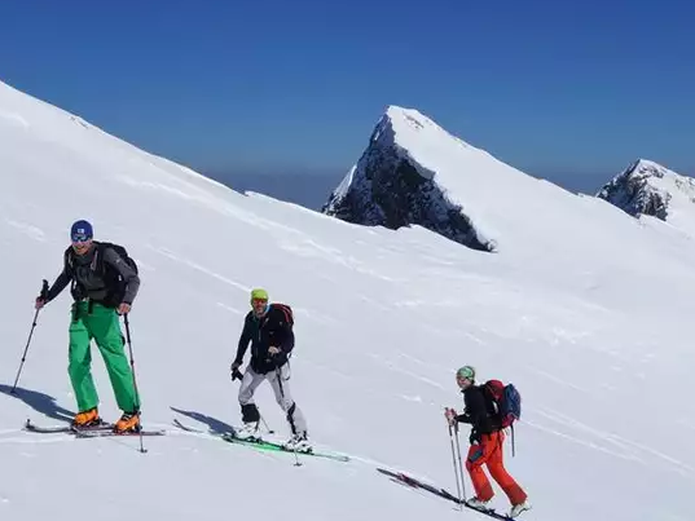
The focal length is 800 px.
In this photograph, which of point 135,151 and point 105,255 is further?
point 135,151

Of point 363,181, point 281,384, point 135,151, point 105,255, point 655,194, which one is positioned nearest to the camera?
point 105,255

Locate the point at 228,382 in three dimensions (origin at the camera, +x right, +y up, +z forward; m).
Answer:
(-2.24, -2.28, 15.05)

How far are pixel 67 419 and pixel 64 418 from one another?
5cm

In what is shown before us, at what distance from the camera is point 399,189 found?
57.7 meters

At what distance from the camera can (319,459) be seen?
427 inches

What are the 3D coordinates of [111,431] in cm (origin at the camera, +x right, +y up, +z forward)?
(-266, -193, 904)

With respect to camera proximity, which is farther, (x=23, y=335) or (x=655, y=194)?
(x=655, y=194)

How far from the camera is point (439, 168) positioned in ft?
181

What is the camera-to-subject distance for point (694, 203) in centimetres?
7642

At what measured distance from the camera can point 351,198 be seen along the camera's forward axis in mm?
66907

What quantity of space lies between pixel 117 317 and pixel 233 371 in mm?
2375

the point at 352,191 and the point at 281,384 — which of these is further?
the point at 352,191

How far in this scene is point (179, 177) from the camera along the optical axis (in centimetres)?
3131

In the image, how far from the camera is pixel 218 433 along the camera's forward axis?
35.5 feet

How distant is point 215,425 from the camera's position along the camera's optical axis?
38.7 ft

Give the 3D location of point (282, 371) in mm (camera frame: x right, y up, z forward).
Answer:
(-914, -1567, 11322)

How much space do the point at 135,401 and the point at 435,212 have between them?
4220cm

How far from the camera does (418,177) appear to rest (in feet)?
182

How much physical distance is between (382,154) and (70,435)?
52631mm

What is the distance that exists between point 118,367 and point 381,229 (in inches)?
1061

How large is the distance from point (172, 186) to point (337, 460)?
1987cm

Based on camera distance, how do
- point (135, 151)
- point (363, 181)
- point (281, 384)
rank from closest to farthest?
point (281, 384) < point (135, 151) < point (363, 181)
